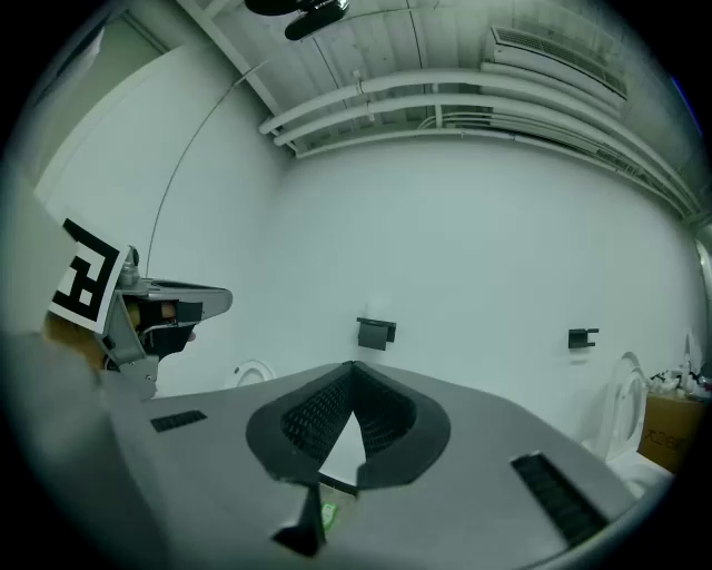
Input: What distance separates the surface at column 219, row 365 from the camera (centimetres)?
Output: That's 100.3 centimetres.
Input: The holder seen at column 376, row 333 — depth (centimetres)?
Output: Looks like 75.3 centimetres.
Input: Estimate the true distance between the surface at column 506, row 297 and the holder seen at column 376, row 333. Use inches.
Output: It comes to 26.3 inches.
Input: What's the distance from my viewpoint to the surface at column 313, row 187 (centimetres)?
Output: That's 132.2 centimetres.
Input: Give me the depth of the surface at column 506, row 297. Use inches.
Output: That's 26.2 inches.
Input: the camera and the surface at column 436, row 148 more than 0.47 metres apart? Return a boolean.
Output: true
